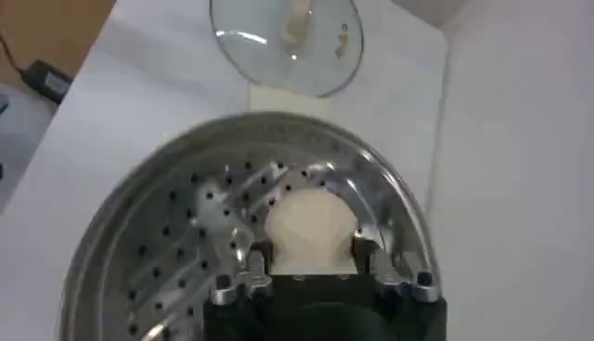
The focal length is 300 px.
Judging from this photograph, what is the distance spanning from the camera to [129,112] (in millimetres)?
427

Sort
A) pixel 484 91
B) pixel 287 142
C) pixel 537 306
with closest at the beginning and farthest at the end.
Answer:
1. pixel 287 142
2. pixel 537 306
3. pixel 484 91

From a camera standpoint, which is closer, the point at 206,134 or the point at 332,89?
the point at 206,134

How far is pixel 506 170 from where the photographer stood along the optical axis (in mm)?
451

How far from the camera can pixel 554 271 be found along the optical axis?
0.35m

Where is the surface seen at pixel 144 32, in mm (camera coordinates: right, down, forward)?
(-236, -217, 456)

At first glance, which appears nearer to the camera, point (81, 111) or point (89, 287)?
point (89, 287)

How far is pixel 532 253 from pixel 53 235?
1.967 feet

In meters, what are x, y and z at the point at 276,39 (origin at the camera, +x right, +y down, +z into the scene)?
(-0.040, -0.236, 0.526)

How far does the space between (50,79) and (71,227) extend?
0.88m

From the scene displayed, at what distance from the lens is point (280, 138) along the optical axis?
0.999ft

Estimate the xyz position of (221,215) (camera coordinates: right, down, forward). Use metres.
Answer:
(-0.075, 0.039, 0.291)

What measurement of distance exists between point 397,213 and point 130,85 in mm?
404

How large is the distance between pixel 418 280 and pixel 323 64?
480 millimetres

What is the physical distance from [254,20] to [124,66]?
22.4 centimetres

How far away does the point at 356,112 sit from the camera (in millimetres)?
552

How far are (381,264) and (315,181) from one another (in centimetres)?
18.4

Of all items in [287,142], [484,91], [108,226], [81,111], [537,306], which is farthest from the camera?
[484,91]

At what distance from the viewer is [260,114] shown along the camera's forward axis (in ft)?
0.81

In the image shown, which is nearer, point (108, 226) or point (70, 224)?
point (108, 226)

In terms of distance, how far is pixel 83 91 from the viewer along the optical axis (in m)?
0.41

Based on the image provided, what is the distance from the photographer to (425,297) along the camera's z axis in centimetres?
12.5

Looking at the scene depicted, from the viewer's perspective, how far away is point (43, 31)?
3.326 feet
